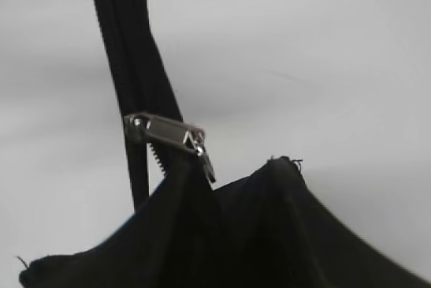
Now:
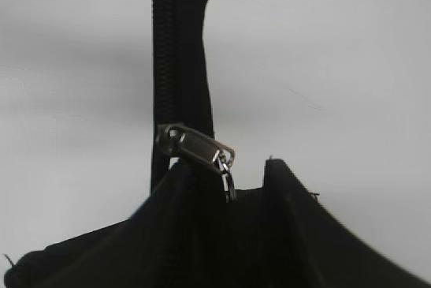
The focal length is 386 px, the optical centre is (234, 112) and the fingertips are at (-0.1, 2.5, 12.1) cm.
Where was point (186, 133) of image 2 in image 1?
[151, 120]
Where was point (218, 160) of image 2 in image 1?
[191, 141]
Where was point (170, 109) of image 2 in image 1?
[132, 100]
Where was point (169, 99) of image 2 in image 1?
[130, 91]
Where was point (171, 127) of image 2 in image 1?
[135, 116]
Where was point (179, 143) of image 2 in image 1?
[145, 129]
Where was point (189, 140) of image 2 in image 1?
[155, 125]
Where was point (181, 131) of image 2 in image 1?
[146, 119]
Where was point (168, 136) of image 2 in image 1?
[133, 124]
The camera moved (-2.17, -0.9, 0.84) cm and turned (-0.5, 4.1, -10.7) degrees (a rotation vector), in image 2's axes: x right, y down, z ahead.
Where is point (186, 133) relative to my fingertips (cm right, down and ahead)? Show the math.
Match in image 1: (151, 120)
Lens distortion: small
Corrected for the turn = (151, 120) rotated by (0.5, -4.1, 10.7) degrees = (122, 98)
Disparity in x = 122 - 186 = -64 px
Pixels from centre = 122 - 234 = -112 px
Depth = (focal length × move right - pixels from centre × move ahead) / disparity = (386 × (-2.17) - (-112) × 0.84) / (-64) = (-837.62 - (-94.08)) / (-64) = -743.54 / (-64) = 11.6 cm
Right of the camera = (x - centre x) × depth / focal length = (186 - 234) × 11.6 / 386 = -1.4 cm
Down from the camera = (y - centre y) × depth / focal length = (133 - 112) × 11.6 / 386 = 0.6 cm
Offset = (right, down, depth) - fingertips = (-1.4, 0.6, 11.6) - (-0.1, 2.5, 12.1) = (-1.3, -1.9, -0.5) cm
Would the fingertips close on that exact spot? no
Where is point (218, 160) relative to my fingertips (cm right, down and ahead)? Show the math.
Match in image 1: (191, 141)
Lens distortion: small
Corrected for the turn = (191, 141) rotated by (0.5, -4.1, 10.7) degrees = (159, 127)
Disparity in x = 159 - 218 = -59 px
Pixels from centre = 159 - 234 = -75 px
Depth = (focal length × move right - pixels from centre × move ahead) / disparity = (386 × (-2.17) - (-75) × 0.84) / (-59) = (-837.62 - (-63)) / (-59) = -774.62 / (-59) = 13.1 cm
Right of the camera = (x - centre x) × depth / focal length = (218 - 234) × 13.1 / 386 = -0.5 cm
Down from the camera = (y - centre y) × depth / focal length = (160 - 112) × 13.1 / 386 = 1.6 cm
Offset = (right, down, depth) - fingertips = (-0.5, 1.6, 13.1) - (-0.1, 2.5, 12.1) = (-0.4, -0.9, 1.0) cm
Would the fingertips close on that exact spot? maybe
